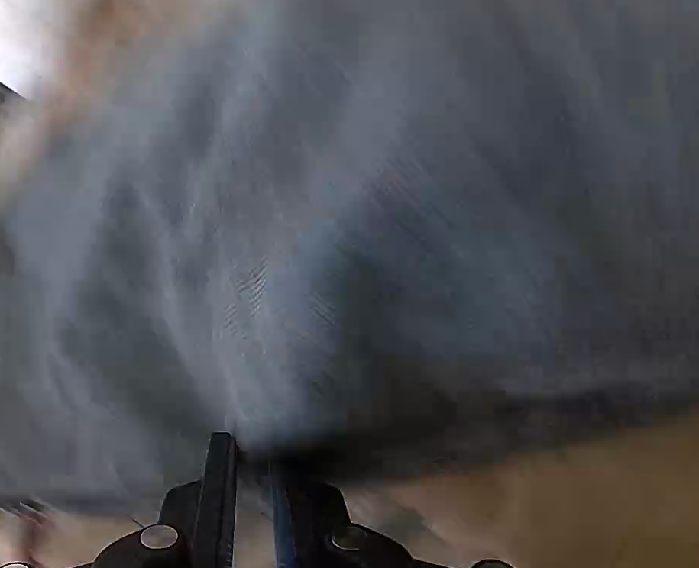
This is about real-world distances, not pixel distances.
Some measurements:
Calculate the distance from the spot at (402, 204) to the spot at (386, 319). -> 1.0 inches
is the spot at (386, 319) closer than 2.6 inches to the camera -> Nope
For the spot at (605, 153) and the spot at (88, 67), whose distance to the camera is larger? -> The spot at (88, 67)
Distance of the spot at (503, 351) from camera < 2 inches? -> Nope
